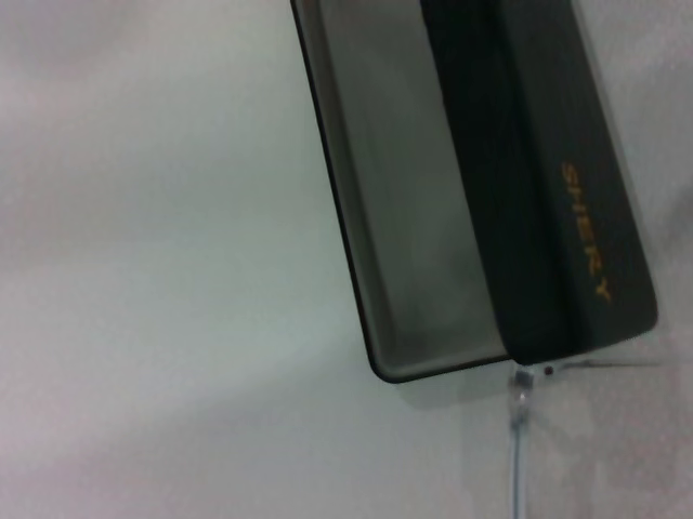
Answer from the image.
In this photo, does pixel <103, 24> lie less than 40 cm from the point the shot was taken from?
yes
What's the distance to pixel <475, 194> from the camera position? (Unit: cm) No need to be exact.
roughly 14 cm
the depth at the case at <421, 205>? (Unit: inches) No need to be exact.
roughly 8 in
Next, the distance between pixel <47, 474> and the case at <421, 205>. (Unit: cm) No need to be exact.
roughly 15 cm
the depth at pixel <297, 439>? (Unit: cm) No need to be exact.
roughly 21 cm
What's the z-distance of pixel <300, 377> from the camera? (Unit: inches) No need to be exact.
roughly 8 in
